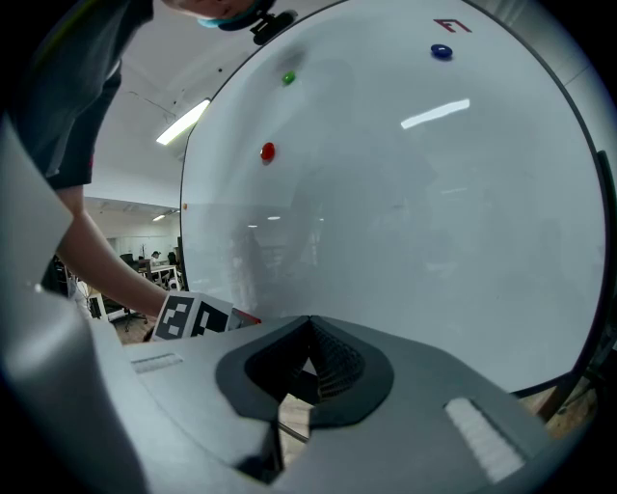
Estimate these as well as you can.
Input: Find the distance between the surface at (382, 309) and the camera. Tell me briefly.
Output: The range from the camera to the surface at (382, 309) is 0.146 meters.
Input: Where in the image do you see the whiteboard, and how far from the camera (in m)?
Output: (405, 183), 0.126 meters
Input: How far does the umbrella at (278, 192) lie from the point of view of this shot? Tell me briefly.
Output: This photo doesn't show any umbrella.
